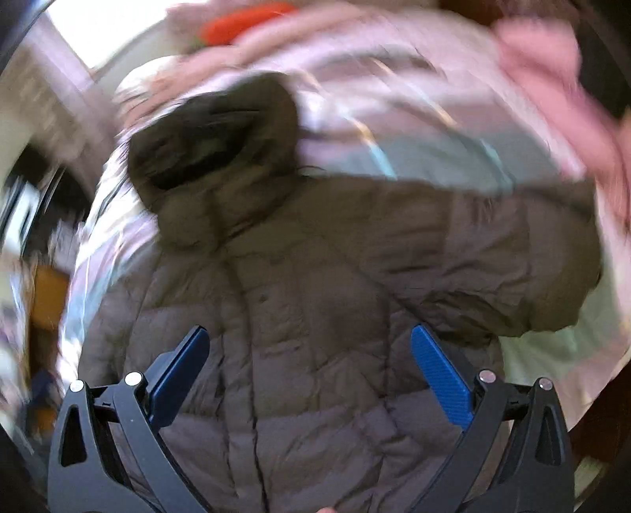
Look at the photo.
Of the two, point column 377, row 73 and point column 329, row 58, which one is farther back? Use a full sentence. Answer: Depth comparison of point column 377, row 73 and point column 329, row 58: the farther is point column 329, row 58.
Of the two, point column 395, row 394 and point column 373, row 160, which one is farther back? Use a full sentence. Answer: Depth comparison of point column 395, row 394 and point column 373, row 160: the farther is point column 373, row 160.
Of the two, point column 472, row 82 and point column 289, row 283, which one is farther back? Use a full sentence. Answer: Depth comparison of point column 472, row 82 and point column 289, row 283: the farther is point column 472, row 82.
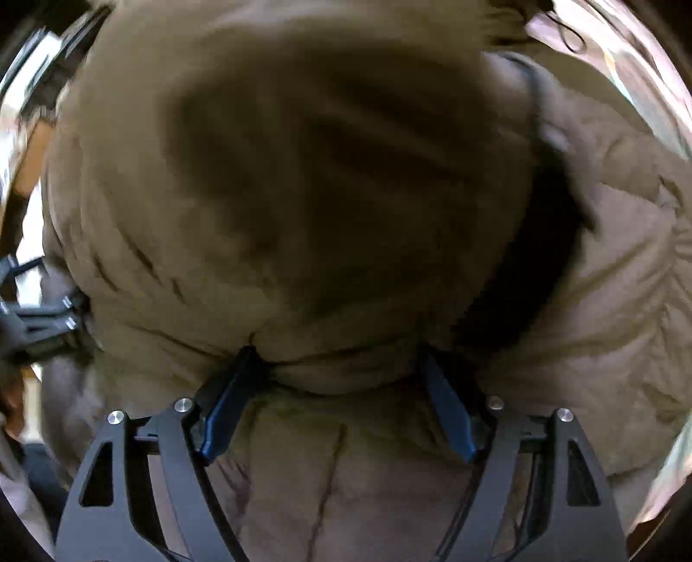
Of the two, point column 427, row 350 and point column 187, row 408, which one is farther back? Use a full sentence. Answer: Depth comparison of point column 427, row 350 and point column 187, row 408: the farther is point column 427, row 350.
